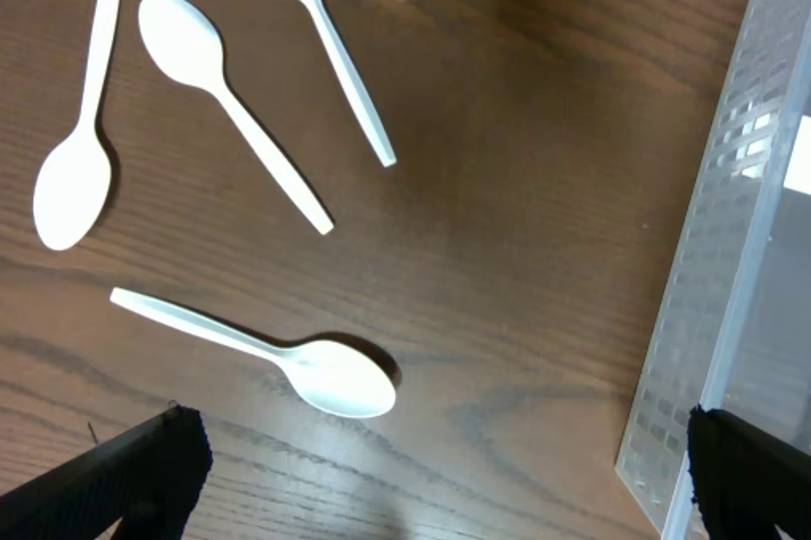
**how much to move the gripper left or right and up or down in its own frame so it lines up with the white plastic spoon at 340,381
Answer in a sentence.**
Move the gripper 0.06 m to the left and 0.12 m down.

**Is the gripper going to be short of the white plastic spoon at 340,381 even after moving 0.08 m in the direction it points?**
yes

